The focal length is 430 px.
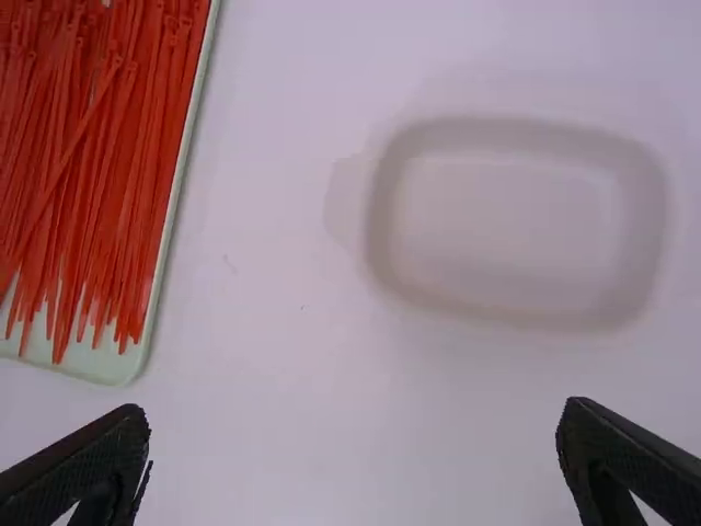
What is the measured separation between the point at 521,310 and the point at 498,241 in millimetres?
51

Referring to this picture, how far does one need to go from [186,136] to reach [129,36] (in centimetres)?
10.6

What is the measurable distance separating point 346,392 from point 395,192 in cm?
15.4

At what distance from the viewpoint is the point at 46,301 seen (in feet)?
1.238

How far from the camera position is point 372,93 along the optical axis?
334 millimetres

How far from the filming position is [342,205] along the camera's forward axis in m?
0.333

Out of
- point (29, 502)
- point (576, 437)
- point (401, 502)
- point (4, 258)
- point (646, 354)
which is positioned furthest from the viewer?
point (4, 258)

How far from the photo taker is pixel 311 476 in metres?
0.323

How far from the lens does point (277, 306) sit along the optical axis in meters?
0.338

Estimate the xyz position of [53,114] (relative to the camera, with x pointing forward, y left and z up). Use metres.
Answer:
(0.376, 0.265, 0.136)

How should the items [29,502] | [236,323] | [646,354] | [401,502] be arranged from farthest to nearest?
[236,323] > [401,502] > [646,354] > [29,502]

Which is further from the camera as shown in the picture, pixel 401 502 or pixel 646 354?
pixel 401 502

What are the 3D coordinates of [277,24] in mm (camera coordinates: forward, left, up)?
(354, 62, 202)

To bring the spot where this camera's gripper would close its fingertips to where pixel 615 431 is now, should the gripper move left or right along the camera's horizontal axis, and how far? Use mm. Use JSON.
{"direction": "right", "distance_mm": 46}

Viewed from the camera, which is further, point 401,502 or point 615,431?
point 401,502

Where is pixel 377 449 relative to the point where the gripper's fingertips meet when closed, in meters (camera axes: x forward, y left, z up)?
(0.220, -0.018, -0.099)

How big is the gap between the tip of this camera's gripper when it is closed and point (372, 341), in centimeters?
22.8

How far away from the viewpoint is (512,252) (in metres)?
0.304

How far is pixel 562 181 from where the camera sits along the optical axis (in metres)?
0.300

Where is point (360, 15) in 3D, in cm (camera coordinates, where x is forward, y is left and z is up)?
(34.0, -0.7, 20.1)

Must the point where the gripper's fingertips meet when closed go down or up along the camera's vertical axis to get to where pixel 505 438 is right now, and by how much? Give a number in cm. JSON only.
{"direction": "down", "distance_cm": 8.4}

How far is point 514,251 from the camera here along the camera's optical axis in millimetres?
304

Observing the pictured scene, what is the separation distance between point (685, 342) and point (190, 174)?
386mm

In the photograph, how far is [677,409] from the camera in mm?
279

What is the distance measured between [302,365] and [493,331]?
0.143 metres

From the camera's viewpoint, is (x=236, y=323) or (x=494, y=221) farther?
(x=236, y=323)

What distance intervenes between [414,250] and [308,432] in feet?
0.522
